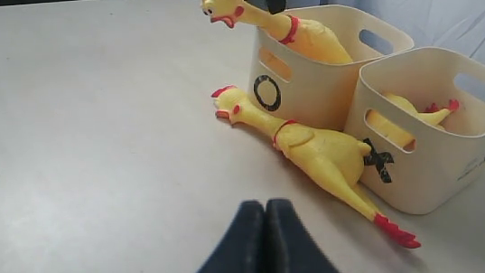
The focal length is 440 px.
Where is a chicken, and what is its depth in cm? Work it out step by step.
Location: (330, 156)
Endpoints: (310, 177), (342, 133)
Span in pixels = √((342 - 310)² + (177 - 133)²) = 54 px
True span ≈ 7.1 cm
Depth = focal length × true span / span in pixels = 440 × 7.1 / 54 = 57.9 cm
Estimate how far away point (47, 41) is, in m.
0.798
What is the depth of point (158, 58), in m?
0.819
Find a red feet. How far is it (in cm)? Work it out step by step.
Location: (404, 238)
Endpoints: (374, 219), (419, 247)
Span in pixels = √((419 - 374)² + (247 - 219)²) = 53 px
True span ≈ 6.3 cm
Depth = focal length × true span / span in pixels = 440 × 6.3 / 53 = 52.3 cm
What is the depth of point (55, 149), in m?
0.576
